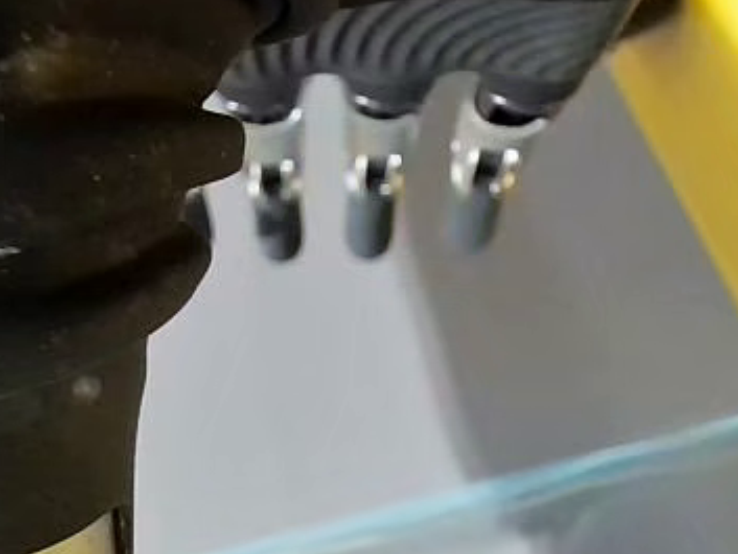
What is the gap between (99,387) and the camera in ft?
0.234

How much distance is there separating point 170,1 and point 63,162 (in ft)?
0.058

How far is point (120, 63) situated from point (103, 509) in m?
0.058

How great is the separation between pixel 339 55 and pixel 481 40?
0.080 ft

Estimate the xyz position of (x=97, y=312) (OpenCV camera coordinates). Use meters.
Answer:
(-0.029, 0.004, 0.064)

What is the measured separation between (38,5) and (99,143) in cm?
1.3

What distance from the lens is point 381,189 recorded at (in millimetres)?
198

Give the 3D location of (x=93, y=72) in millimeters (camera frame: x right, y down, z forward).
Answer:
(-24, -18, 54)

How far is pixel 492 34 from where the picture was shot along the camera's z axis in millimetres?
114

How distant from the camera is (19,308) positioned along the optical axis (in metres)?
0.059

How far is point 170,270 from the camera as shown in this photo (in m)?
0.072

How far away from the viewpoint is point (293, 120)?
161 mm

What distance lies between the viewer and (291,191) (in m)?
0.177

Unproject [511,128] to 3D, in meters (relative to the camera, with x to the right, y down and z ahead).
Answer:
(0.034, -0.035, 0.160)

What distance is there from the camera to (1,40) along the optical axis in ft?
0.151

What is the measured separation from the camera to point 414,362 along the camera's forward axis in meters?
0.603
